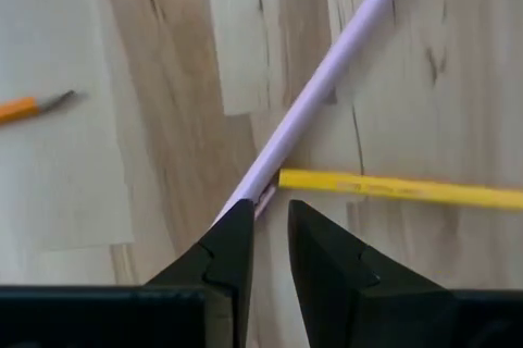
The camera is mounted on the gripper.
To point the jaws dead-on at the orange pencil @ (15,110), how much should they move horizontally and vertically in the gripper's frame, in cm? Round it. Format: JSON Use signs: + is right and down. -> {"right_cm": -10, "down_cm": -2}
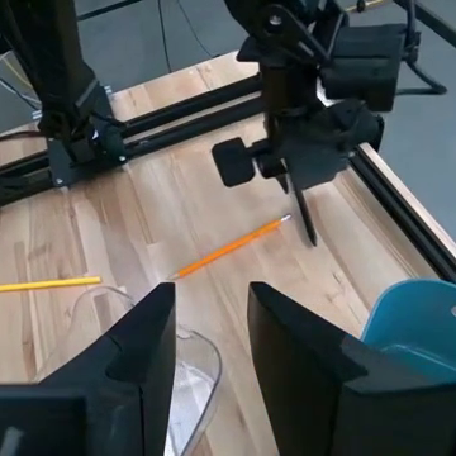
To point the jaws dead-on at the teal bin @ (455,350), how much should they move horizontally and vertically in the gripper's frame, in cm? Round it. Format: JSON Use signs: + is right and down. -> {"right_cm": 27, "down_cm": 21}
